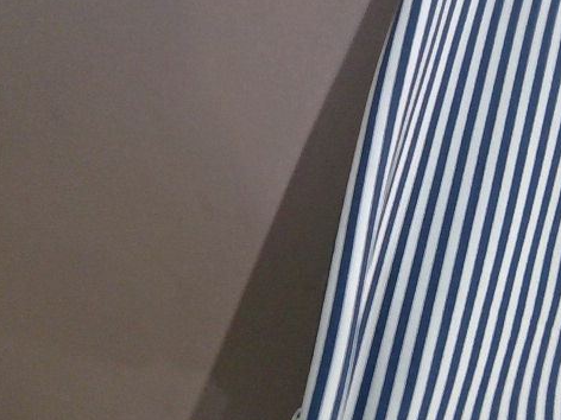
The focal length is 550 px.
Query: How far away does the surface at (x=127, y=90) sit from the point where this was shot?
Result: Around 20.1 cm.
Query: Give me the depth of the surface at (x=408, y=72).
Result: It's 19.5 cm away.
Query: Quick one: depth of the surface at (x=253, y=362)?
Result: 20.1 cm.
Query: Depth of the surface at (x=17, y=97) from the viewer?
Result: Around 19.9 cm.
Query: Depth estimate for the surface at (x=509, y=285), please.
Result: The surface at (x=509, y=285) sits about 20.4 cm away.
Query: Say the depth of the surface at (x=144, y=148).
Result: About 20.0 cm.
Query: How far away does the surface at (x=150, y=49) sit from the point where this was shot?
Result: It's 20.1 cm away.
